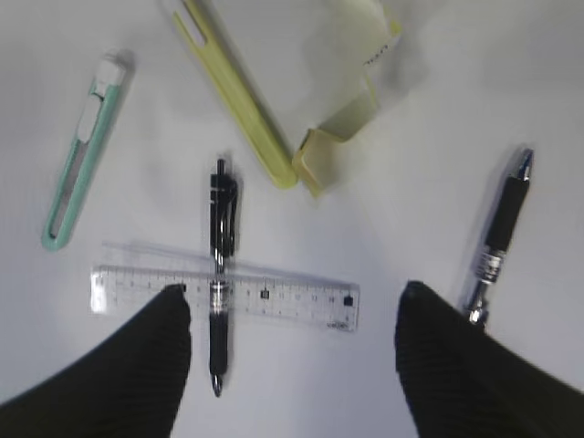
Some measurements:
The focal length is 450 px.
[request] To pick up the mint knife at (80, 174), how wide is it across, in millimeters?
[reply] I'd estimate 18 mm.
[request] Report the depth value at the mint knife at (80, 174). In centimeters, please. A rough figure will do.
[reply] That's 29 cm.
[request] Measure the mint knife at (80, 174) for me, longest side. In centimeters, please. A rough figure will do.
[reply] around 13 cm
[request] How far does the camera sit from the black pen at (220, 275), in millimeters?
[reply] Its depth is about 272 mm.
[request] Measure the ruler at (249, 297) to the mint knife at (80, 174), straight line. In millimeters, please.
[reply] approx 132 mm
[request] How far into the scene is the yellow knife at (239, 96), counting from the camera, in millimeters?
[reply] Roughly 254 mm.
